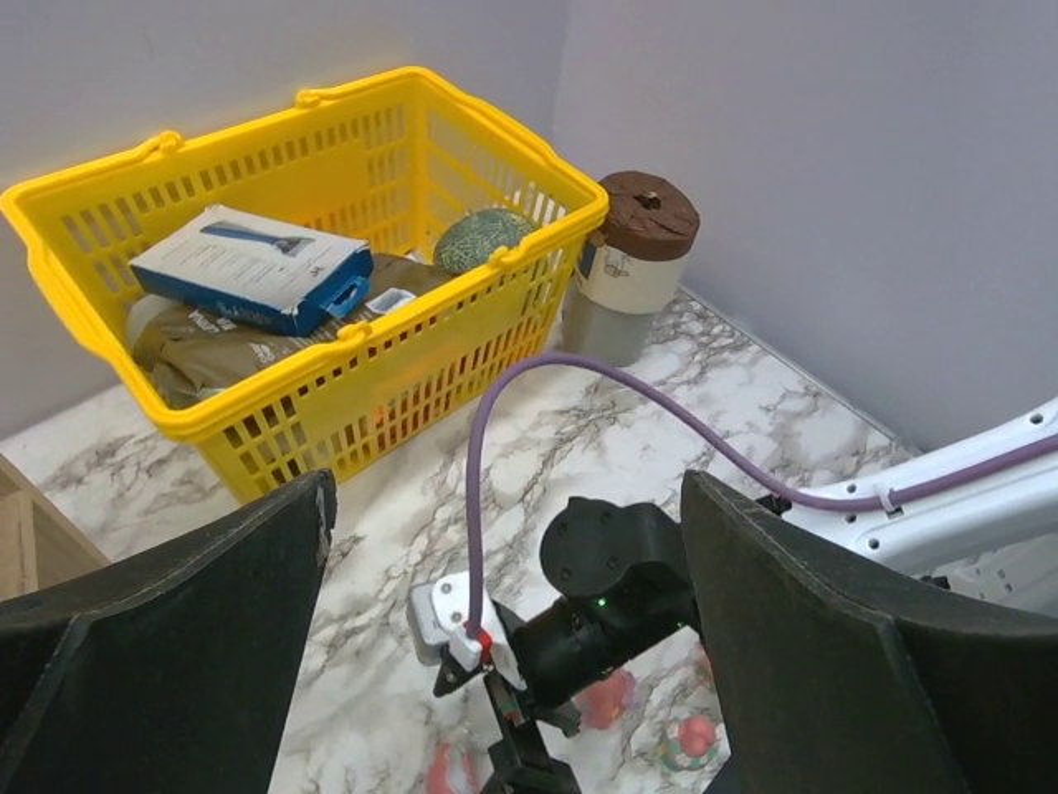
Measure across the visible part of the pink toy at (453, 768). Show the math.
Actual size ≈ 3.7 cm
Edges: (428, 768), (473, 768)
Apparent size = 473 - 428 = 45 px
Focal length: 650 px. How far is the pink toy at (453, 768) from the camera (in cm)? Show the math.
Depth = focal length * actual size / apparent size = 650 * 3.7 / 45 = 53.4 cm
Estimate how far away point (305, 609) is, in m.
0.131
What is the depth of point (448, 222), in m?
0.832
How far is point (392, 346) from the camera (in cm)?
54.8
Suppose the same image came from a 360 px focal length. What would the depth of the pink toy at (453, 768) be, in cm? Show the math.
Depth = focal length * actual size / apparent size = 360 * 3.7 / 45 = 29.6 cm
